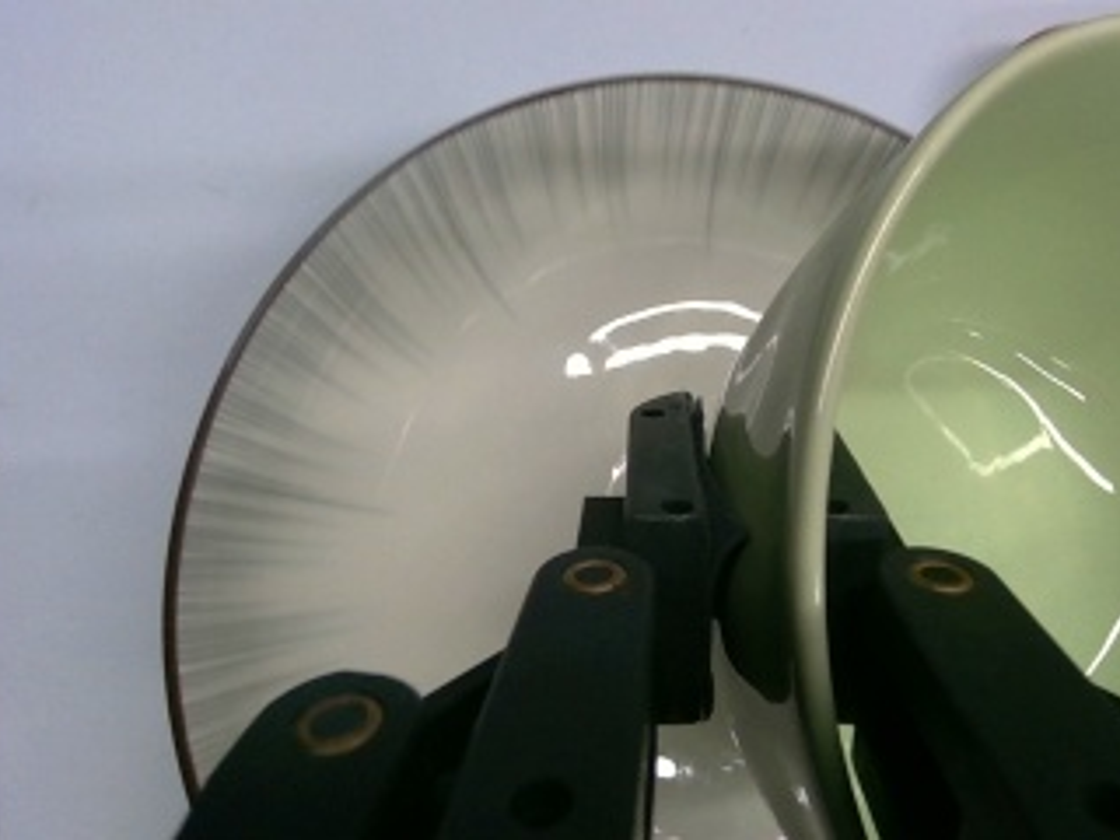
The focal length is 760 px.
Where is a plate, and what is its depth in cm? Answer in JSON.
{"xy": [530, 288], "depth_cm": 15.3}
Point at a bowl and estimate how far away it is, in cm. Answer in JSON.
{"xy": [1009, 383], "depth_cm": 13.9}
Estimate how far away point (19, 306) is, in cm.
13.8
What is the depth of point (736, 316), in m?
0.17
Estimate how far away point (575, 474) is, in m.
0.15
